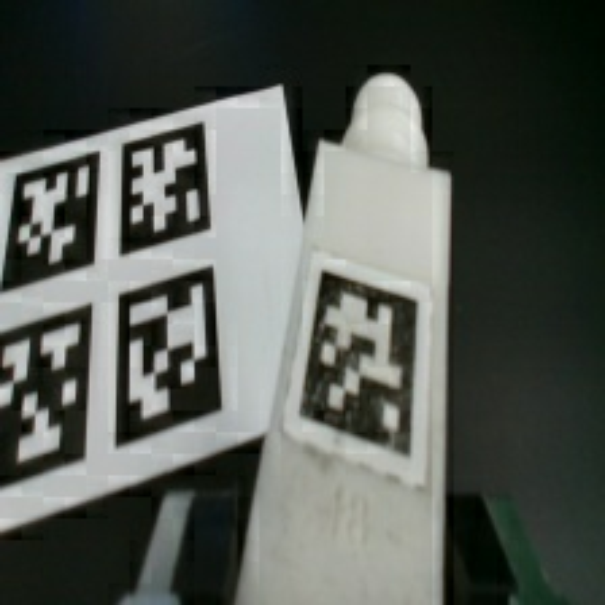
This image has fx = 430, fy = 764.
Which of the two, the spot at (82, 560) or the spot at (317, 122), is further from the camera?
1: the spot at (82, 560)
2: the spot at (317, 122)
2
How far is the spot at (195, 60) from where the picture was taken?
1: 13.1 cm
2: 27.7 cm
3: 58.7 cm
2
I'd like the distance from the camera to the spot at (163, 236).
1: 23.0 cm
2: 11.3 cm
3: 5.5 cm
1
